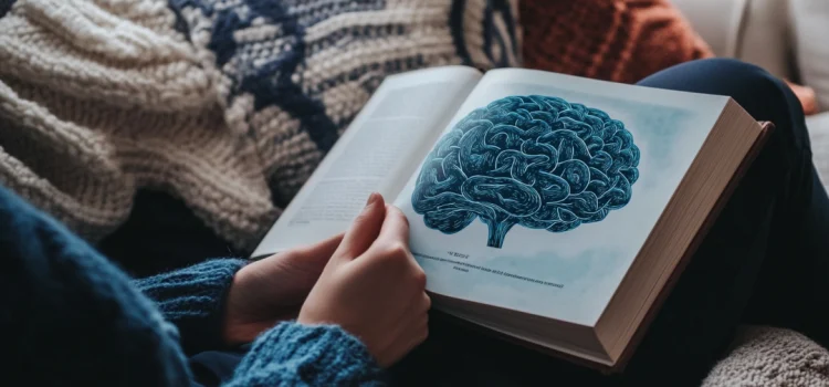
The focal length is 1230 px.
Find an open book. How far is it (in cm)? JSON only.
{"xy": [536, 195], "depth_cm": 104.3}
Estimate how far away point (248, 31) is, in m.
1.282
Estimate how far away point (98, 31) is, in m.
1.224
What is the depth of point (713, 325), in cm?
106.9
